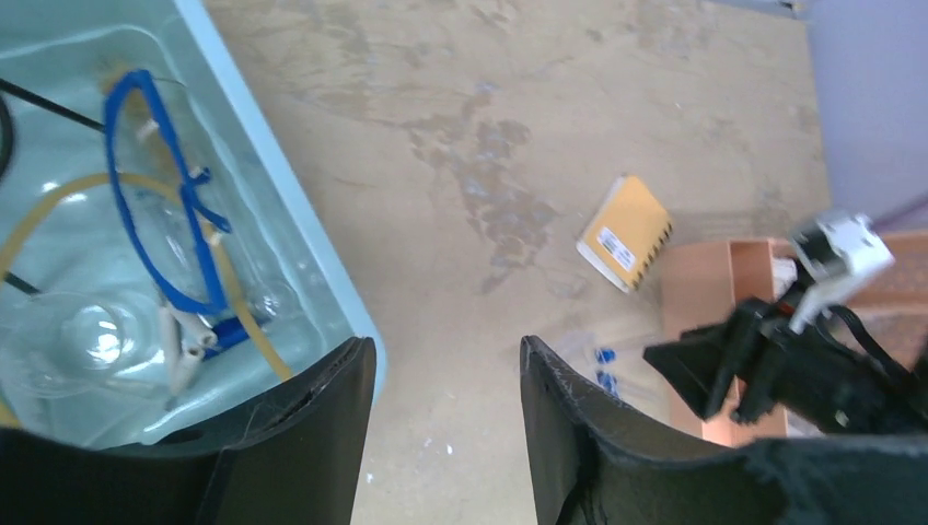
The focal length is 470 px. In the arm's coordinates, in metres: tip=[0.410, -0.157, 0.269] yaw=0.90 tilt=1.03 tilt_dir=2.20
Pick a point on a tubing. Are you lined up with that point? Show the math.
Tubing: at (91, 181)
Where the gripper would land if lowered straight down: (334, 337)
Offset right in the image ≈ -0.155 m
Offset up in the image ≈ 0.095 m
Image right, in the arm's axes = (cos(yaw), sin(yaw)) = (cos(0.90), sin(0.90)) = (0.622, 0.783)
Image up, in the arm's axes = (-sin(yaw), cos(yaw)) = (-0.783, 0.622)
Move = offset right · image right + offset up · image up = -0.155 · (0.622, 0.783) + 0.095 · (-0.783, 0.622) = (-0.171, -0.062) m
Target = tip + move = (0.410, -0.157) + (-0.171, -0.062) = (0.239, -0.219) m
Length of the move = √((-0.171)² + (-0.062)²) = 0.182 m
Lined up (within 0.02 m)? 0.182 ≥ 0.02, so no
